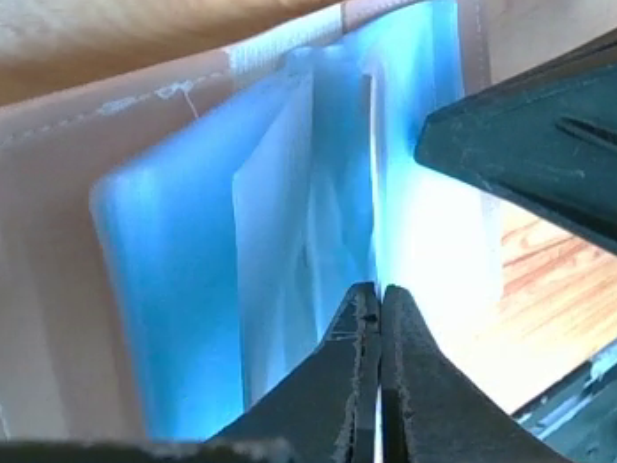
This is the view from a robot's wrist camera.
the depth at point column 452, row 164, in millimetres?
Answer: About 192 mm
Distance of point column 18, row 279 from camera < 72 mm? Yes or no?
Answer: No
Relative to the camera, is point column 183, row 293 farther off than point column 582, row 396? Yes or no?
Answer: No
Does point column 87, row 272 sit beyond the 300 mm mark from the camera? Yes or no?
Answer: No
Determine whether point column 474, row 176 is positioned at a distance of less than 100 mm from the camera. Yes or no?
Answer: No
